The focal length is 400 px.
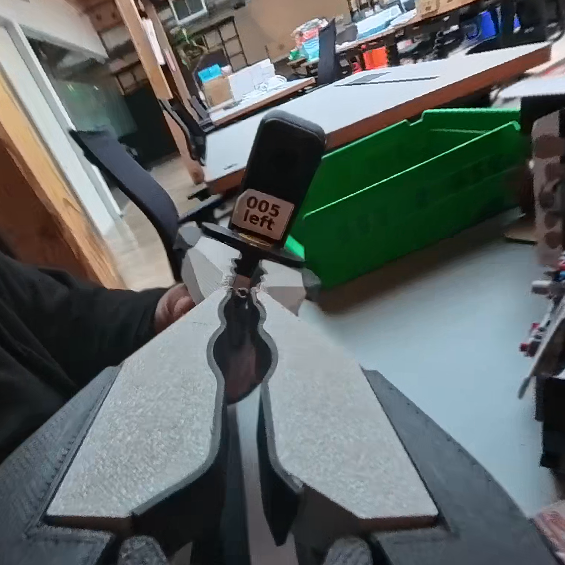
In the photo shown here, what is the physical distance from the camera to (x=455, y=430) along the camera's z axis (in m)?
0.28

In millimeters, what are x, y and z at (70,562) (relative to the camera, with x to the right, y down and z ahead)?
(-30, 40, 50)

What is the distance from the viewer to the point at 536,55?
36.83 inches

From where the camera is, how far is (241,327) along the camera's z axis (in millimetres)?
131

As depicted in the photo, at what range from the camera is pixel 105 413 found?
0.252 feet

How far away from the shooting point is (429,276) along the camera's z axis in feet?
1.51

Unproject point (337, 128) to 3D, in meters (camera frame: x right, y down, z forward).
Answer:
(0.109, -0.316, 0.938)

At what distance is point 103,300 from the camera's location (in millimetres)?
414

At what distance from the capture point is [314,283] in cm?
22.6

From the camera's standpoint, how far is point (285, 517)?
7.1 cm

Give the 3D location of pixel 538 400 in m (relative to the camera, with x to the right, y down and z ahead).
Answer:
(0.136, 0.067, 0.226)

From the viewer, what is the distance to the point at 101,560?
0.168ft
